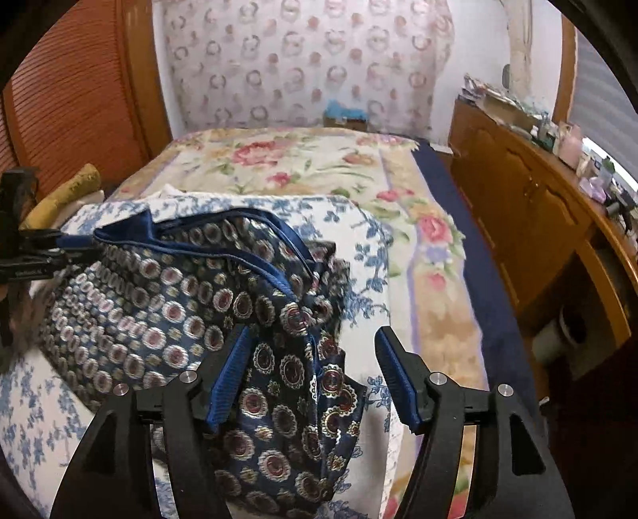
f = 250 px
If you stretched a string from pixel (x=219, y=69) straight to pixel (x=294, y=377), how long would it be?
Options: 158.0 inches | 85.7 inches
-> 85.7 inches
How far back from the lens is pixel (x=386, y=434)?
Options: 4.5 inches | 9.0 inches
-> 4.5 inches
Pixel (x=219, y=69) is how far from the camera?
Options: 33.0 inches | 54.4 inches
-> 54.4 inches
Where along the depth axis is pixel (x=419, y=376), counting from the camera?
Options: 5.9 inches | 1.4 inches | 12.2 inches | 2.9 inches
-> 2.9 inches
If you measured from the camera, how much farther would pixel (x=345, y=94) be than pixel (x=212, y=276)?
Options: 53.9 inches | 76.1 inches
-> 53.9 inches
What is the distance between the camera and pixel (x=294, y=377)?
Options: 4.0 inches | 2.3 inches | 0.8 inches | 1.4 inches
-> 4.0 inches
